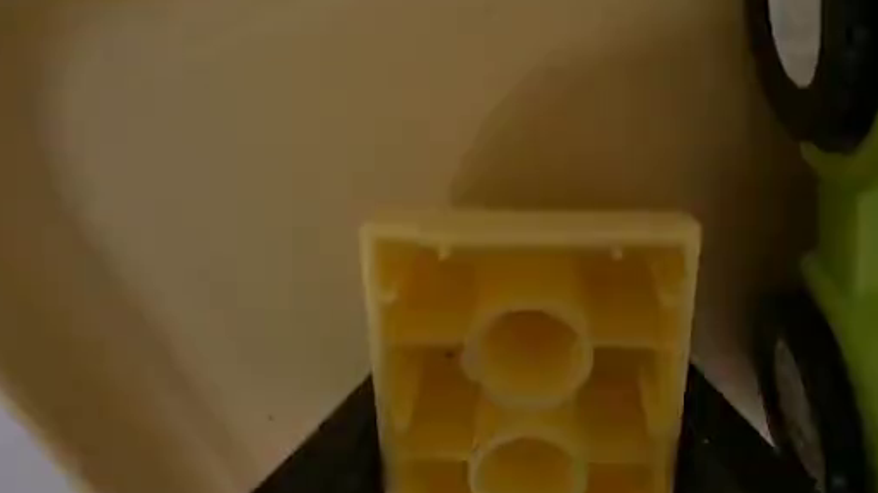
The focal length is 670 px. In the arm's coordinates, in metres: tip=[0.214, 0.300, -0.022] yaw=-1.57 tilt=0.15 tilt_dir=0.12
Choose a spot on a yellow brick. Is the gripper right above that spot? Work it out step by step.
Yellow brick: pixel (530, 392)
Where the gripper would land: (530, 394)
Gap right in the picture ≈ 0.000 m
Gap up in the picture ≈ 0.017 m
Picture right, in the arm's axes = (cos(yaw), sin(yaw)) = (cos(-1.57), sin(-1.57)) = (0.001, -1.000)
Picture up, in the arm's axes = (-sin(yaw), cos(yaw)) = (1.000, 0.001)
Move = gap right × picture right + gap up × picture up = 0.000 × (0.001, -1.000) + 0.017 × (1.000, 0.001) = (0.017, 0.000) m
Goal = tip + move = (0.214, 0.300) + (0.017, 0.000) = (0.231, 0.300) m
Length of the move = √(0.017² + 0.000²) = 0.017 m
Lined up (within 0.02 m)? 0.017 < 0.02, so yes
